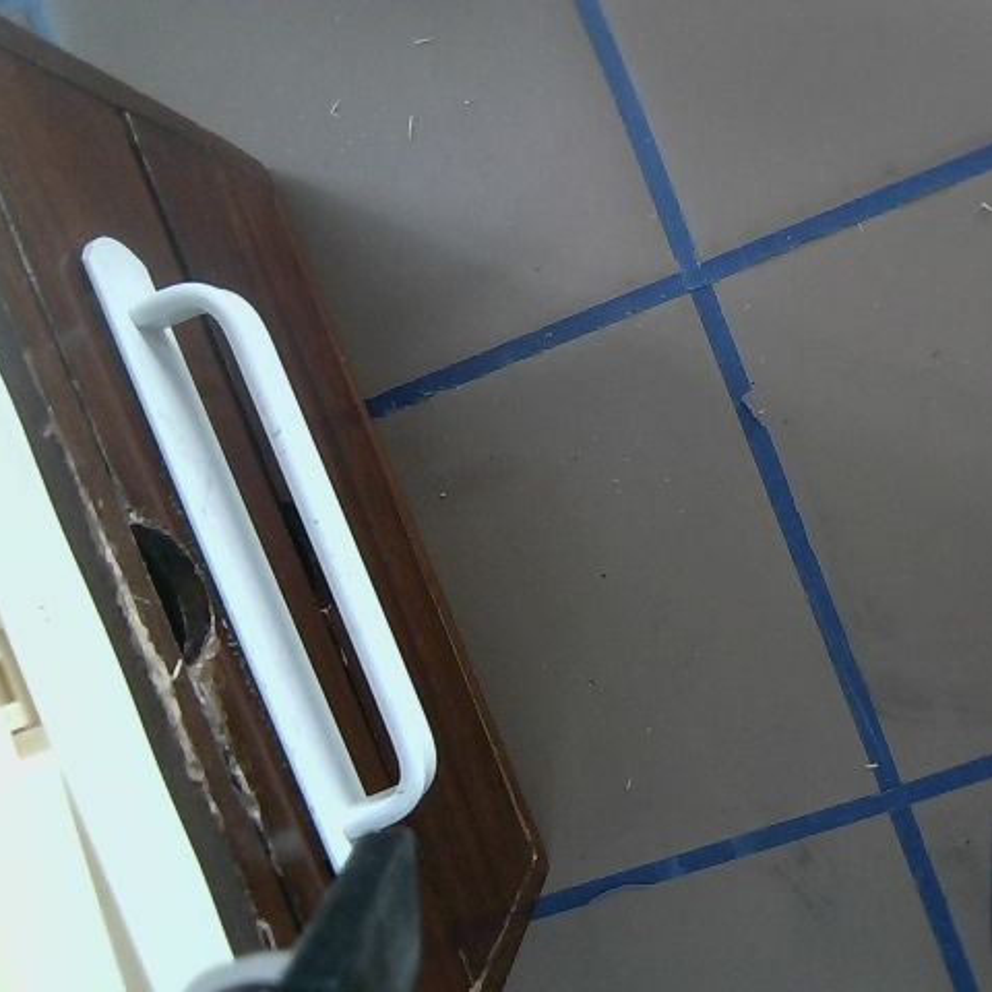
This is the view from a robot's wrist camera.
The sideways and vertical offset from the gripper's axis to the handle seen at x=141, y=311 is 148 mm left and 99 mm up.
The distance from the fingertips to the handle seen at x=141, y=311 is 212 mm.
